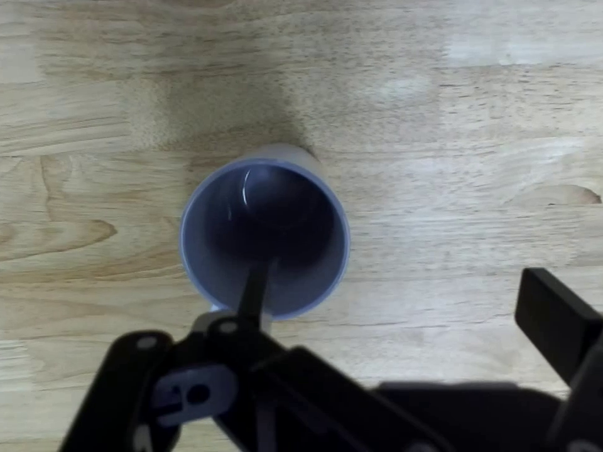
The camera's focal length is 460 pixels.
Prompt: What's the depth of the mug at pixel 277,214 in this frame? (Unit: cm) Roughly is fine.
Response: 35 centimetres

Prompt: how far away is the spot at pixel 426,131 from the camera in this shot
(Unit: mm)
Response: 333 millimetres

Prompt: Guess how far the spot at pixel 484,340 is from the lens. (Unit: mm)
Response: 382 millimetres

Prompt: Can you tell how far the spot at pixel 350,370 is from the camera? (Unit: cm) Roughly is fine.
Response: 39 centimetres

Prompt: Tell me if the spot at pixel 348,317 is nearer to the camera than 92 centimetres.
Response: yes

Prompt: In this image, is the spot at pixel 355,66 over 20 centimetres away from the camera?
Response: yes

